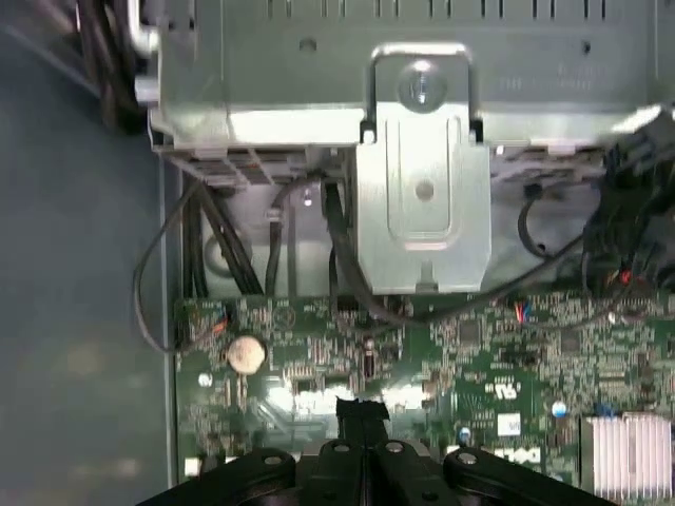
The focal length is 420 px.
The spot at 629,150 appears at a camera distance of 142 mm.
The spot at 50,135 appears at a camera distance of 134 mm.
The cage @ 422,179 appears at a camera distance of 150 mm.
